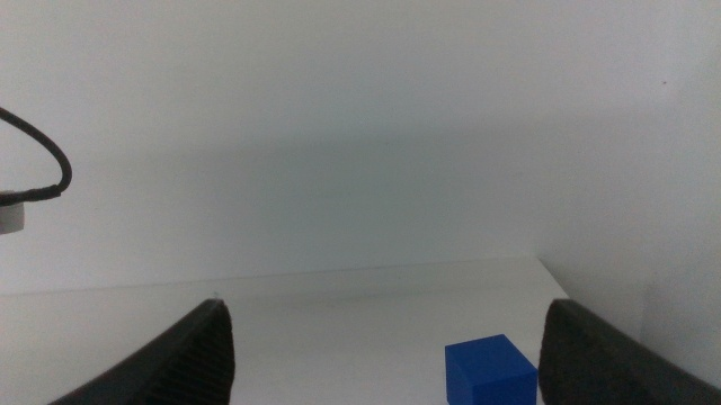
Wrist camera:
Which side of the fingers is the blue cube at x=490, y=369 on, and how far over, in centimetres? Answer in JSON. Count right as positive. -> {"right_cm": 8.0}
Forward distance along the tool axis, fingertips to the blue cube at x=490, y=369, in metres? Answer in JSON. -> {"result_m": 0.183}
